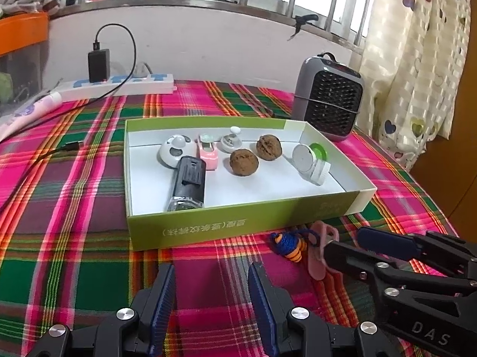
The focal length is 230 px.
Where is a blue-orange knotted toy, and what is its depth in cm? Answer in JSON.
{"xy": [288, 245], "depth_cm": 16.2}
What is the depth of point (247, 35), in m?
0.488
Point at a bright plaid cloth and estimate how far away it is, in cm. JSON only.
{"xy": [58, 258], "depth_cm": 14.3}
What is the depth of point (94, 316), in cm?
12.1
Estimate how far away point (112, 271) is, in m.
0.145
